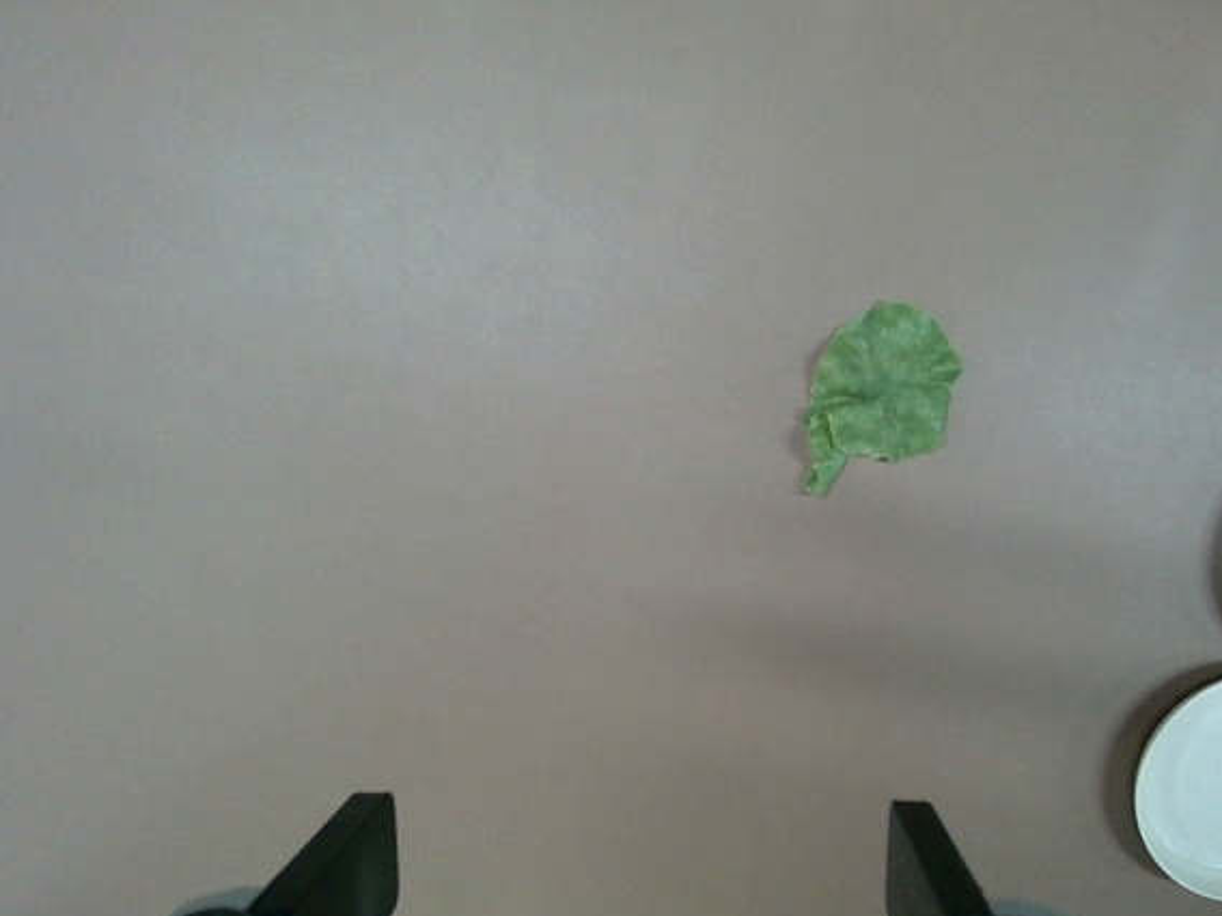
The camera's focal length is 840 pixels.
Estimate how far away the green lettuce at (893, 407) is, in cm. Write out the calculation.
Real span: about 10.4 cm
Endpoints: (810, 387), (946, 420)
Span in the image = sqrt((946 - 810)^2 + (420 - 387)^2) = 140 px
Depth = focal length * real span / span in the image = 840 * 10.4 / 140 = 62.4 cm
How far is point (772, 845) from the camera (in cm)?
68.5
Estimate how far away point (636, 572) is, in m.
0.643
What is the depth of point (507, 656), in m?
0.654
